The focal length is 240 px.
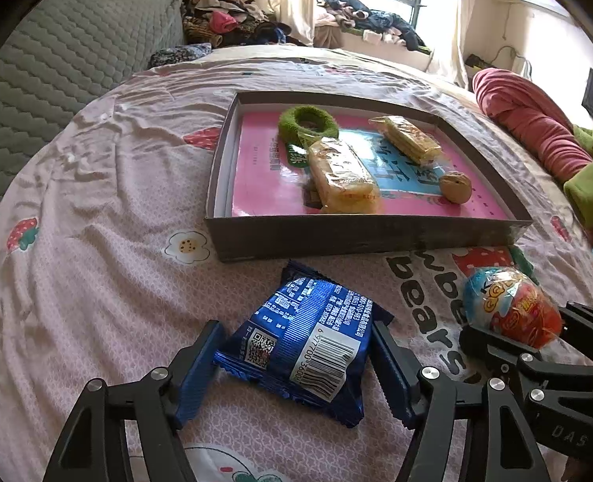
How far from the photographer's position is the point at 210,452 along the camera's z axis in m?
0.072

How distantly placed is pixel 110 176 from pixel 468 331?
328mm

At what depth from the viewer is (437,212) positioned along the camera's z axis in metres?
0.192

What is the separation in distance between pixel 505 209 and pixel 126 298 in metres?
0.360

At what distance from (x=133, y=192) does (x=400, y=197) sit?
0.236 metres

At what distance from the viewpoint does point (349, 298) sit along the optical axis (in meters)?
0.119

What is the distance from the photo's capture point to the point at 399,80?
1.887 ft

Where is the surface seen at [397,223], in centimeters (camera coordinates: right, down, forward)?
(6.3, -1.1, 14.4)

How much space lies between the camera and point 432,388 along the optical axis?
62 mm

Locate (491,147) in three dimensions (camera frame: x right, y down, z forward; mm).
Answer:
(389, -199, 349)

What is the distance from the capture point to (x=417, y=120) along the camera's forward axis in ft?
1.013

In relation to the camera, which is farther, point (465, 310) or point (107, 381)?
point (465, 310)

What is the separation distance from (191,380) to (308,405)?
0.052m

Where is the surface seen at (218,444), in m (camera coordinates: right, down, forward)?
(-0.035, 0.088, 0.075)

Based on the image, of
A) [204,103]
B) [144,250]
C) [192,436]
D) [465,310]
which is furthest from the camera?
[204,103]

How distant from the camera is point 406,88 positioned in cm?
49.6

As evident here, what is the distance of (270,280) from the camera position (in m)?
0.142

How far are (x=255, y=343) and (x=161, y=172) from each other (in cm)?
18.7

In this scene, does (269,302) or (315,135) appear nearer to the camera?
(269,302)

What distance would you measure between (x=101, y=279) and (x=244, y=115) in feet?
0.790

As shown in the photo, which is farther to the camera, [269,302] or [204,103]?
[204,103]

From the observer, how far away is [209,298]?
12.8 cm

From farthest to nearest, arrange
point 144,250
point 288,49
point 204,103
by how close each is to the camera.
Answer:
point 288,49 → point 204,103 → point 144,250
